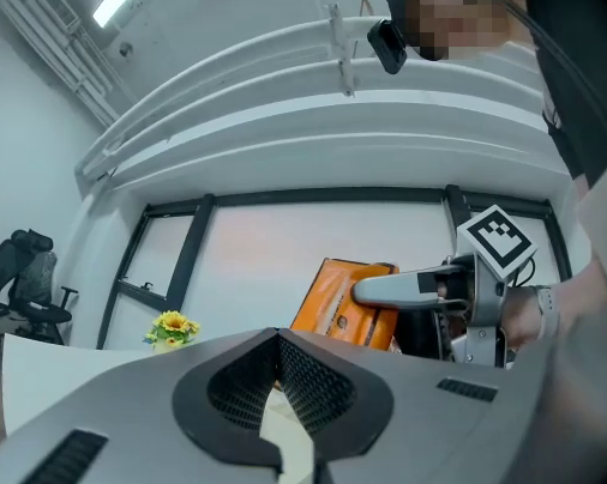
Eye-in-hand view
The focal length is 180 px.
Question: How much distance separates the camera from pixel (139, 295) (cm)? Roughly is fine. Say it as you would aloud.
Answer: One hundred nine centimetres.

Question: Tell me the distance between the camera and pixel (330, 128). (in cm) Roughly is fine. Say it as you would aloud.
Answer: Ninety-five centimetres.

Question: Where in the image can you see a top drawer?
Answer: Not in frame.

